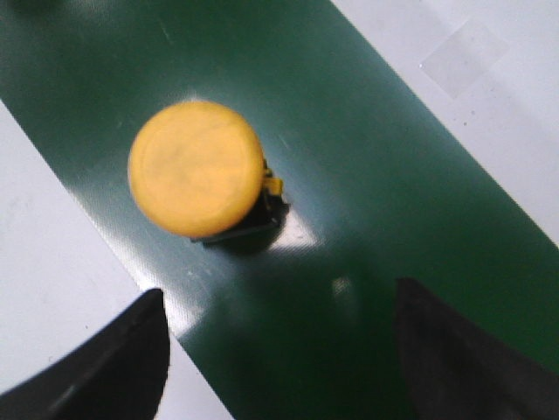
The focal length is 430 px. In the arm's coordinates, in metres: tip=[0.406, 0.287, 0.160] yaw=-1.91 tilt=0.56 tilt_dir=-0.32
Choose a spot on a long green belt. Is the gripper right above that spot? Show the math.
Long green belt: at (284, 319)
Where the gripper would land: (290, 307)
Offset right in the picture: about -0.002 m
Offset up in the picture: about -0.005 m
Picture right, in the arm's axes = (cos(yaw), sin(yaw)) = (cos(-1.91), sin(-1.91)) = (-0.333, -0.943)
Picture up, in the arm's axes = (-sin(yaw), cos(yaw)) = (0.943, -0.333)
Move = offset right * picture right + offset up * picture up = -0.002 * (-0.333, -0.943) + (-0.005) * (0.943, -0.333) = (-0.004, 0.004) m
Goal = tip + move = (0.406, 0.287) + (-0.004, 0.004) = (0.402, 0.291) m
Length of the move = sqrt((-0.004)^2 + 0.004^2) = 0.006 m
Lined up (within 0.02 m)? 0.006 < 0.02, so yes
